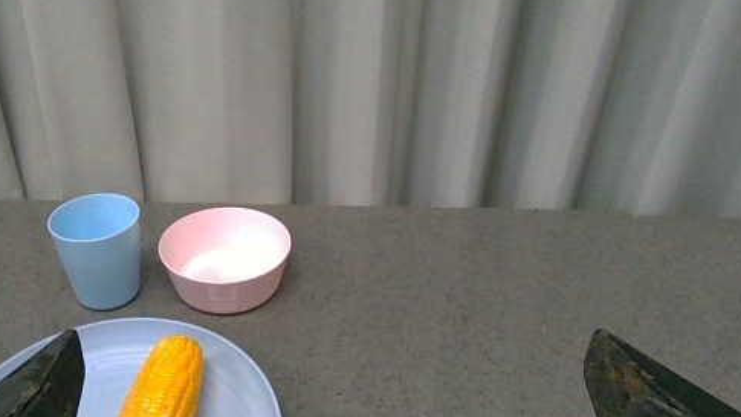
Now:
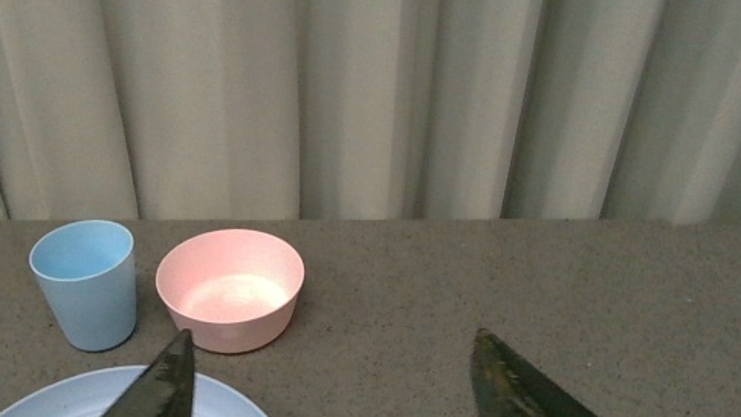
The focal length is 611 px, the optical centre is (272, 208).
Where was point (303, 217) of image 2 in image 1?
[294, 201]
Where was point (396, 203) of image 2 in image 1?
[379, 190]
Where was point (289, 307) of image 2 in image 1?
[276, 276]
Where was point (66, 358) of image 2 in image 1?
[76, 315]
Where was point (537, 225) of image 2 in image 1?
[508, 213]
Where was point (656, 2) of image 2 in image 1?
[613, 11]
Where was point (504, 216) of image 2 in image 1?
[482, 204]
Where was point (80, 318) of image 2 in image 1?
[90, 278]
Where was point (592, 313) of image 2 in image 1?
[550, 288]
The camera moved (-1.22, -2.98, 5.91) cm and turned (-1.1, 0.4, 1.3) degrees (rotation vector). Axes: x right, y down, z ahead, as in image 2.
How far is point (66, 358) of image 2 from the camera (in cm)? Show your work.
Match in image 1: (76, 315)
Lens distortion: small
Corrected for the turn = (76, 315) rotated by (1.1, -0.4, -1.3) degrees = (74, 308)
Shift in y = 308 − 358 = -50 px
Pixels from centre = 308 − 208 = 100 px
Depth = (focal length × move down − pixels from centre × move ahead) ÷ shift = (611 × (-2.98) − 100 × 5.91) ÷ (-50) = (-1820.78 − 591) ÷ (-50) = -2411.78 ÷ (-50) = 48.2 cm
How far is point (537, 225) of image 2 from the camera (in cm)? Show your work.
Match in image 1: (508, 213)
Lens distortion: small
Corrected for the turn = (508, 213) rotated by (1.1, -0.4, -1.3) degrees = (503, 196)
Shift in x = 503 − 537 = -34 px
Pixels from centre = 503 − 272 = 231 px
Depth = (focal length × move right − pixels from centre × move ahead) ÷ shift = (611 × (-1.22) − 231 × 5.91) ÷ (-34) = (-745.42 − 1365.21) ÷ (-34) = -2110.63 ÷ (-34) = 62.1 cm
